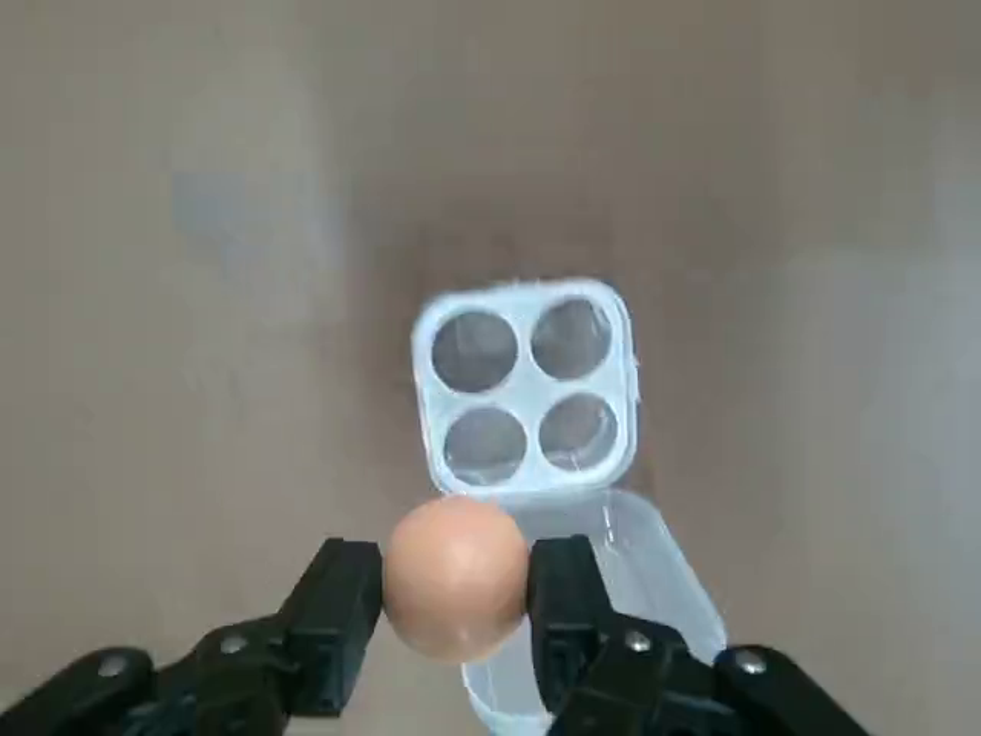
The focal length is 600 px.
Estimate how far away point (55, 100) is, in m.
0.248
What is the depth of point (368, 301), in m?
0.285
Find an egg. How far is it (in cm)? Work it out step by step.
Pixel: (457, 551)
Edge pixels: (449, 661), (461, 496)
Apparent span = sqrt((461 - 449)**2 + (661 - 496)**2) = 165 px
Real span ~ 3.5 cm
Depth = focal length * real span / apparent span = 600 * 3.5 / 165 = 12.7 cm
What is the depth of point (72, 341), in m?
0.266
